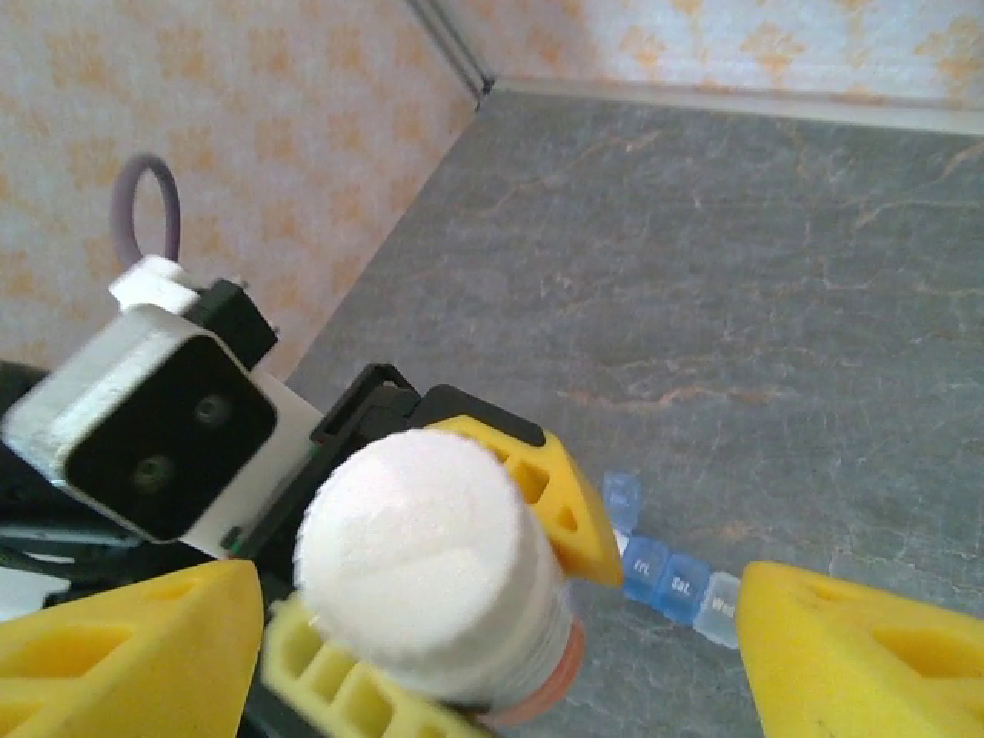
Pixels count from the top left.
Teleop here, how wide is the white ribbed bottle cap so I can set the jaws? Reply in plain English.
The physical width of the white ribbed bottle cap comes out to 1.7 inches.
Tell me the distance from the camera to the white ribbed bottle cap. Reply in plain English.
The white ribbed bottle cap has a depth from the camera of 4.0 inches.
